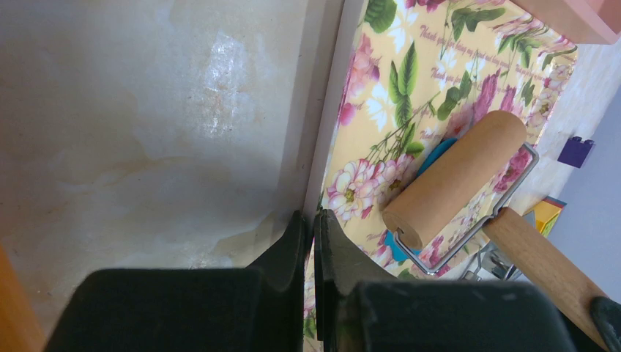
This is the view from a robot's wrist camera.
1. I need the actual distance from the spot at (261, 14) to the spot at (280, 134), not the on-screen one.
roughly 4.3 centimetres
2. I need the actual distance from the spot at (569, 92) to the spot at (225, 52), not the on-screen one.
roughly 45.0 centimetres
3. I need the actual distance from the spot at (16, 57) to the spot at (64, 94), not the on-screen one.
roughly 1.1 centimetres
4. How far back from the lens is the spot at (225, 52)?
It's roughly 9.8 centimetres from the lens.
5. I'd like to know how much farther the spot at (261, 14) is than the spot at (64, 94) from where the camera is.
Roughly 2.3 centimetres.
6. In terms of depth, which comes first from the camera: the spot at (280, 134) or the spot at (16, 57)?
The spot at (16, 57) is closer.
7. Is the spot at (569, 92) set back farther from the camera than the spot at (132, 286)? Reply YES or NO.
YES
